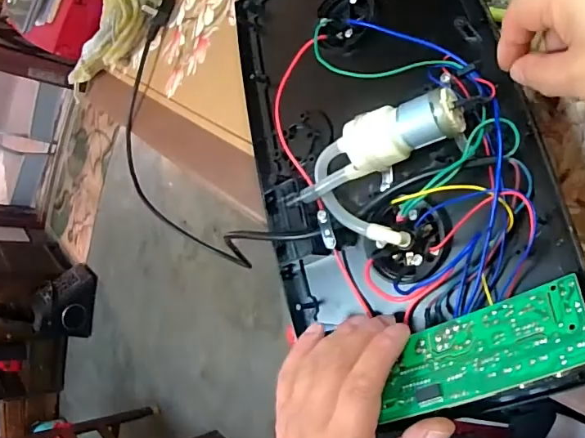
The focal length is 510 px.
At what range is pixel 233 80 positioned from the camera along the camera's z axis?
0.460 m

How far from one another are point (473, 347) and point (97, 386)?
7.287 feet

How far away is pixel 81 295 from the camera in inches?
81.35

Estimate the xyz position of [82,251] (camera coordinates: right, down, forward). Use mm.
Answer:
(-975, 149, 2166)

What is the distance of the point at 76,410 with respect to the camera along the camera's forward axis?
2306 millimetres

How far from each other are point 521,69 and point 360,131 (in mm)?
99

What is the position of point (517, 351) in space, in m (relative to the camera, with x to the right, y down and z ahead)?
(0.109, 0.068, 0.227)

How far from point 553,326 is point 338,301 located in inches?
6.00

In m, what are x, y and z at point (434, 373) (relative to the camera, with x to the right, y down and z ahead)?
(0.074, 0.085, 0.256)

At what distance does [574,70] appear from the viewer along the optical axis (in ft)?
0.629

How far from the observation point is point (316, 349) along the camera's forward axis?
11.63 inches

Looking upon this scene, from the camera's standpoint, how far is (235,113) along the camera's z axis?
0.453m

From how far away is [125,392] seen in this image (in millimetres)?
1923

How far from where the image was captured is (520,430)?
468mm

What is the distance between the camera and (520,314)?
0.233 metres
